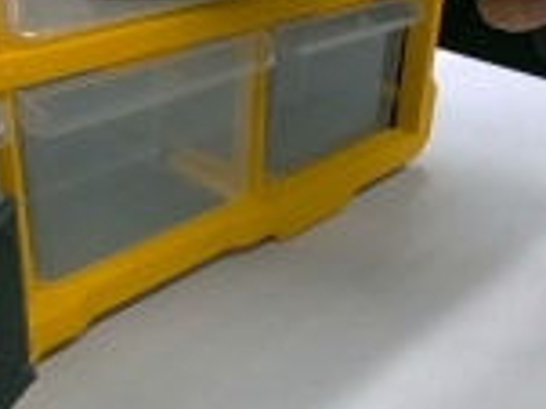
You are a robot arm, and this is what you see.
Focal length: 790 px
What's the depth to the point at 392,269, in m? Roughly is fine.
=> Approximately 0.37 meters.
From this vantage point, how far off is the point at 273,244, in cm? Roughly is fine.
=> Approximately 38 centimeters.
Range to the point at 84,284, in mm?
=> Approximately 301 millimeters.
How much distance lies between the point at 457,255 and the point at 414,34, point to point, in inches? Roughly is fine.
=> Approximately 5 inches.
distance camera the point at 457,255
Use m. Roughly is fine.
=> Approximately 0.38 meters.
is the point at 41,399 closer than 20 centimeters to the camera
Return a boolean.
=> False
